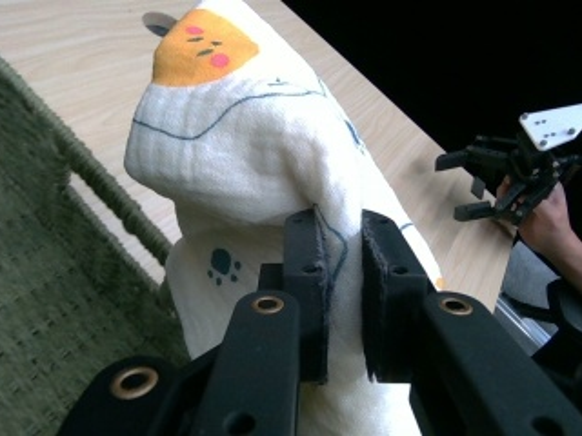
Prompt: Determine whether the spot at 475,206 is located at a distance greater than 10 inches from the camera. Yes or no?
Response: yes

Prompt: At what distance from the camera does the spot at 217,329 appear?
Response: around 6.4 inches

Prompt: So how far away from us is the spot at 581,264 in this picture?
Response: around 19.8 inches

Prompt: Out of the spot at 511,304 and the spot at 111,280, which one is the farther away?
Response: the spot at 511,304

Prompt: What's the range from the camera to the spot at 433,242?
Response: around 18.8 inches

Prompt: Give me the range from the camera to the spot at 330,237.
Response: around 3.9 inches

